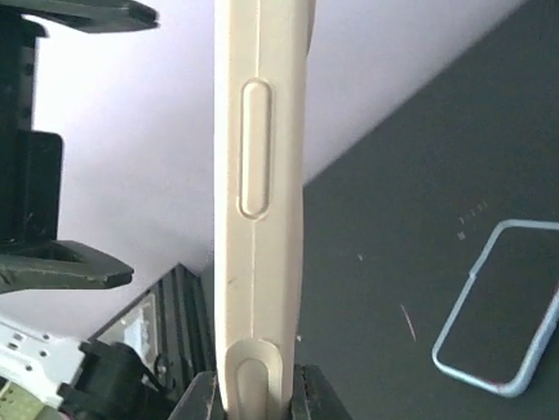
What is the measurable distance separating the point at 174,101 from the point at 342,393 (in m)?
0.45

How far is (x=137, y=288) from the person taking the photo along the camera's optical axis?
85.6 cm

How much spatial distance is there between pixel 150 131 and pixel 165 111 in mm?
37

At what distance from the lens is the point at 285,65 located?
0.07 metres

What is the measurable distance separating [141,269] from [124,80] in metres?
0.32

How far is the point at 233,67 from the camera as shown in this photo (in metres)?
0.07

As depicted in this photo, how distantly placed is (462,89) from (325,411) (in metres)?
0.66

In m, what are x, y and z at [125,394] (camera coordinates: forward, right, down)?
(0.504, -0.158, 0.190)

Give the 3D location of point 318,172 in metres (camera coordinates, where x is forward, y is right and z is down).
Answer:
(0.785, 0.058, -0.057)

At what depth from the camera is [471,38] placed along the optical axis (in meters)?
0.75

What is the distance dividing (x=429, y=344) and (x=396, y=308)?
5.6 cm

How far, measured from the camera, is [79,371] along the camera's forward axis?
49.0 centimetres

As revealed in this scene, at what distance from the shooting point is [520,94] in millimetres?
594

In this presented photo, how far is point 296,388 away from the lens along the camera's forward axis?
0.270 ft

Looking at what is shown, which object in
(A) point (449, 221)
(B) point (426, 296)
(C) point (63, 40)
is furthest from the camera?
(C) point (63, 40)

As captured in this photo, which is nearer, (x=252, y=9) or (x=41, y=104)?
(x=252, y=9)

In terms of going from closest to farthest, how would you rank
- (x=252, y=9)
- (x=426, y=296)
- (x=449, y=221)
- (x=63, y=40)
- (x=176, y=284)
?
(x=252, y=9)
(x=426, y=296)
(x=449, y=221)
(x=63, y=40)
(x=176, y=284)

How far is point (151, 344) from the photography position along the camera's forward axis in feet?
2.40

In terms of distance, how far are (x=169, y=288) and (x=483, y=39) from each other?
0.59m

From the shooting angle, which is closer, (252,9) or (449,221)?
(252,9)

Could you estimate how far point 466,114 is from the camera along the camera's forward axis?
2.070 ft

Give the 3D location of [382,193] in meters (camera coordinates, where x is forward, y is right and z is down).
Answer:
(0.634, 0.126, -0.020)

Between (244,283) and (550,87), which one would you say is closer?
(244,283)
